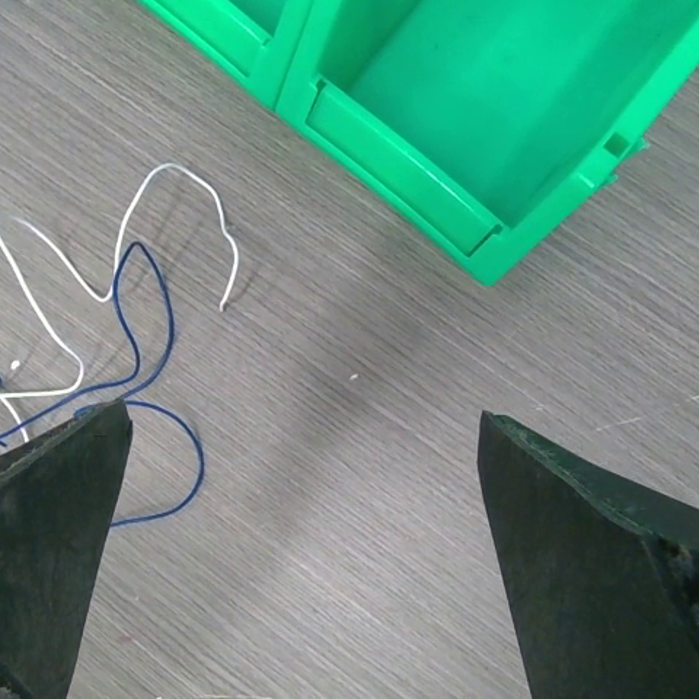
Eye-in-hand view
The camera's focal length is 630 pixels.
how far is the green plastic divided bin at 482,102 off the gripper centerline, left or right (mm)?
right by 82 mm

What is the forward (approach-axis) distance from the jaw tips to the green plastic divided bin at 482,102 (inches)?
8 in

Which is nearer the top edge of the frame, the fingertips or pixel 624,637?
the fingertips

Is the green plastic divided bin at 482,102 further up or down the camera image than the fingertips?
up

